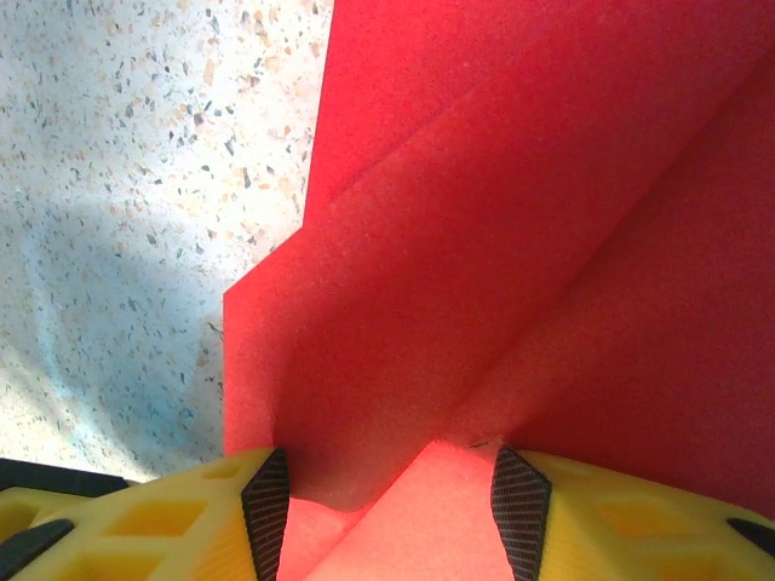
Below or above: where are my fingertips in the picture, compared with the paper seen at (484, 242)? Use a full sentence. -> The fingertips appear below the paper seen at (484, 242) in the picture.
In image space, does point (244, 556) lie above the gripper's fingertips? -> No.
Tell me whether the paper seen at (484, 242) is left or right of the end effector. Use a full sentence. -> The paper seen at (484, 242) is positioned to the gripper's right.
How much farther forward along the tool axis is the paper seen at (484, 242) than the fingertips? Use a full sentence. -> Looking down the gripper's axis, the fingertips are behind the paper seen at (484, 242) by 0.005 m.
